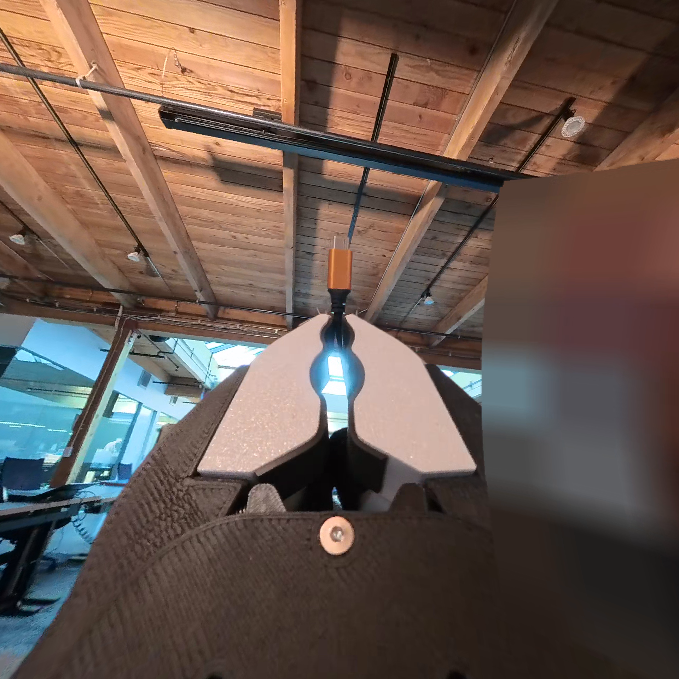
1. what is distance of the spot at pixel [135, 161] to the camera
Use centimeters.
~226.7 cm
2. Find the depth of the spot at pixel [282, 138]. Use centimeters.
~186.9 cm
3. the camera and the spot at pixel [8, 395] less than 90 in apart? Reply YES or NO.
NO
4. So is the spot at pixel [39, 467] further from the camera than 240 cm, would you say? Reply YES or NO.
YES
